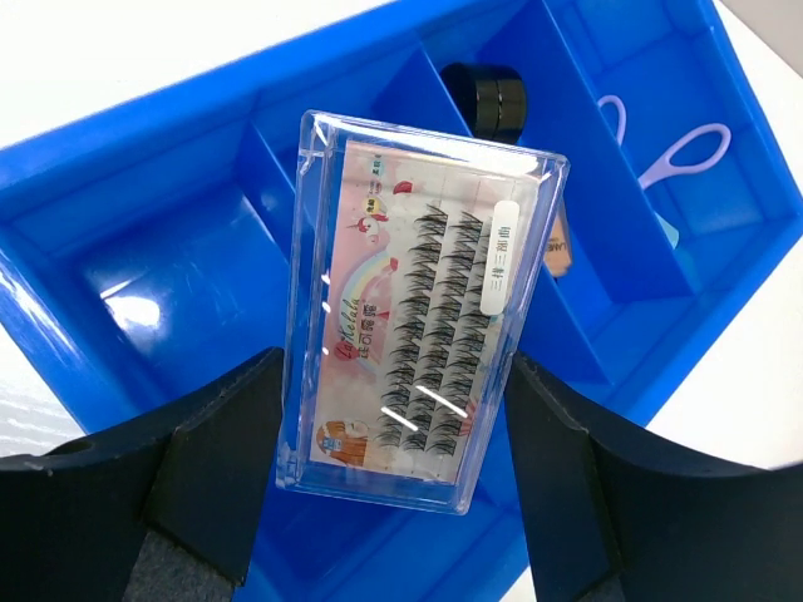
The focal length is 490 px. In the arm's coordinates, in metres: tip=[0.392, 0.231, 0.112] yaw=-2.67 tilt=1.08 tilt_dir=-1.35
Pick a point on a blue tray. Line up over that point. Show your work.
Blue tray: pixel (126, 163)
Going straight down, the gripper lands at: (393, 360)
Gap right in the image ~ -0.078 m
Gap up in the image ~ 0.058 m
Image right, in the arm's axes = (cos(yaw), sin(yaw)) = (cos(-2.67), sin(-2.67)) = (-0.891, -0.454)
Image up, in the arm's axes = (-sin(yaw), cos(yaw)) = (0.454, -0.891)
Move = gap right * image right + gap up * image up = -0.078 * (-0.891, -0.454) + 0.058 * (0.454, -0.891) = (0.096, -0.016) m
New position = tip + move = (0.392, 0.231) + (0.096, -0.016) = (0.488, 0.215) m
Distance to move = sqrt(0.096**2 + (-0.016)**2) = 0.097 m
Lined up before the move (within 0.02 m)? 0.097 >= 0.02, so no
